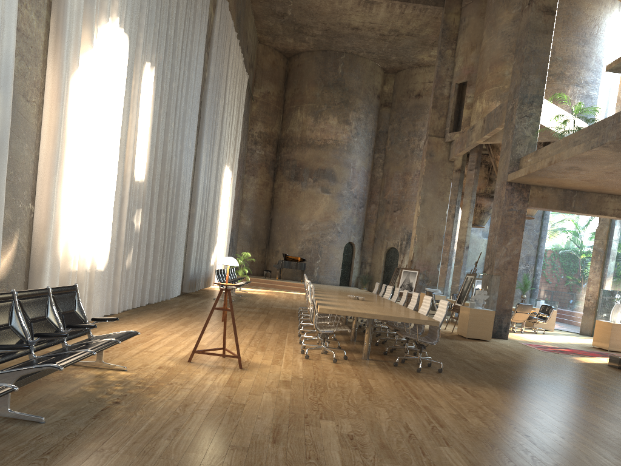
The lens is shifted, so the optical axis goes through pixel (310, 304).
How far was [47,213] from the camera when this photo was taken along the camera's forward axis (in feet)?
20.7

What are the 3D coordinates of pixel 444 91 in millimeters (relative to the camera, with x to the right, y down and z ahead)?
(4965, -7898, 19700)

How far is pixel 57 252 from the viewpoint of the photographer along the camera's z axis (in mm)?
6611

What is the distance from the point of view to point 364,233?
28349mm

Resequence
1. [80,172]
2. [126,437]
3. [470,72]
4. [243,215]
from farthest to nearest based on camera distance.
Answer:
[243,215] → [470,72] → [80,172] → [126,437]

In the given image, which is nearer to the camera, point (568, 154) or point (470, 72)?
point (568, 154)

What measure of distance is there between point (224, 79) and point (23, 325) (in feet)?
47.9

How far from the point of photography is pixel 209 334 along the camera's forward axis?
8.52 metres

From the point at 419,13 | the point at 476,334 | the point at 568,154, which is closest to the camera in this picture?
the point at 568,154

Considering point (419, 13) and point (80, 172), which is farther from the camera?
point (419, 13)

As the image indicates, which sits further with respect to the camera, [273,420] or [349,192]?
[349,192]

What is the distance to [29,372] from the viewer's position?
3671 millimetres

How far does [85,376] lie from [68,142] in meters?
3.15

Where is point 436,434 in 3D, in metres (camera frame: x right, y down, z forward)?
(1.08, 1.11, 4.55)

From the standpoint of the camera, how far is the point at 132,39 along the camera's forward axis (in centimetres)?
838

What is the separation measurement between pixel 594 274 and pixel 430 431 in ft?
51.3

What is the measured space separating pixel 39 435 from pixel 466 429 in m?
3.47

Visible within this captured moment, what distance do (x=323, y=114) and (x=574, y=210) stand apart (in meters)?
15.7

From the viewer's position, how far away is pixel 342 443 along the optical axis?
4.04 meters

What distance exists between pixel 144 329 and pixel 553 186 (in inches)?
402

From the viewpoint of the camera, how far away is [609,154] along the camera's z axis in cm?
944

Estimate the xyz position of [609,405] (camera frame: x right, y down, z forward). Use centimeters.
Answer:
(376, 126, 670)

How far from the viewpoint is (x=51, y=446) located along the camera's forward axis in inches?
131
